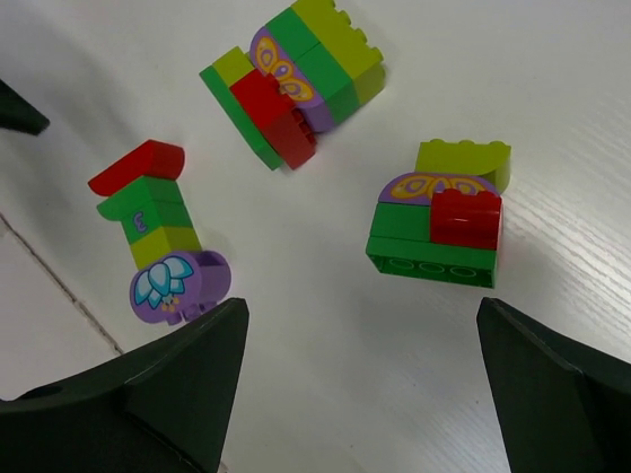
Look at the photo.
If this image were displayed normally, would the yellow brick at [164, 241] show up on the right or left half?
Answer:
Left
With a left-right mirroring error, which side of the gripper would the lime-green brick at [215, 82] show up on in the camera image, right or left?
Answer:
Right
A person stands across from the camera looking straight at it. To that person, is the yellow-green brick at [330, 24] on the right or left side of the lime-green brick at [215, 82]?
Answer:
Left
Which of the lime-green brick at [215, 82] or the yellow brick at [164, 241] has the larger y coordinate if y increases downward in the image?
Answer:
The yellow brick
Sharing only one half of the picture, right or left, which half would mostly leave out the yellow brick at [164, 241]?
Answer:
Right
